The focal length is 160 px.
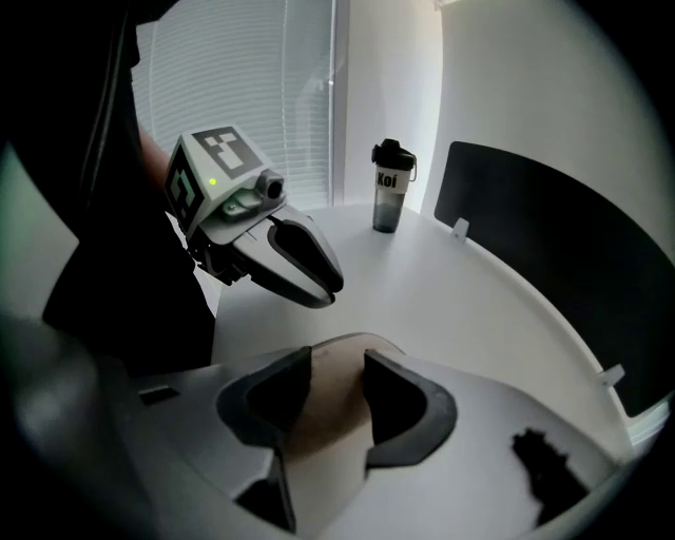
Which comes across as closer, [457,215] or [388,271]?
[388,271]

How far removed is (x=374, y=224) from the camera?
404 millimetres

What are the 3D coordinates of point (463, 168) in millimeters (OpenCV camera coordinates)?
(323, -257, 313)

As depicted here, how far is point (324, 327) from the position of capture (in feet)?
0.653

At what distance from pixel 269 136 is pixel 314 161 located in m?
0.176

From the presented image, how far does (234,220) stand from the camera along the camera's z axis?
112 mm

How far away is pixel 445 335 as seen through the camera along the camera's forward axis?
0.603 feet

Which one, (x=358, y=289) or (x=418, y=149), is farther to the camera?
(x=418, y=149)

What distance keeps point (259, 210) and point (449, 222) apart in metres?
0.486

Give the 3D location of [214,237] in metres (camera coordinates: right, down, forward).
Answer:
(-0.092, -0.021, 0.099)

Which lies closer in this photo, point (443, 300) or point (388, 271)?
point (443, 300)

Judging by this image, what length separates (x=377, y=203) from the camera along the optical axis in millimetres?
368

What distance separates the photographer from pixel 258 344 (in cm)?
17.7

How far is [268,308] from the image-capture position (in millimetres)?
219

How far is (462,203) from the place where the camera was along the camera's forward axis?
0.350 metres

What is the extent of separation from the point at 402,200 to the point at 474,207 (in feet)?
0.648

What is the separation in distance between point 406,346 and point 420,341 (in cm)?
2.1

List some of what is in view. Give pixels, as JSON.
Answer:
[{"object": "glasses case", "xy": [330, 406]}]
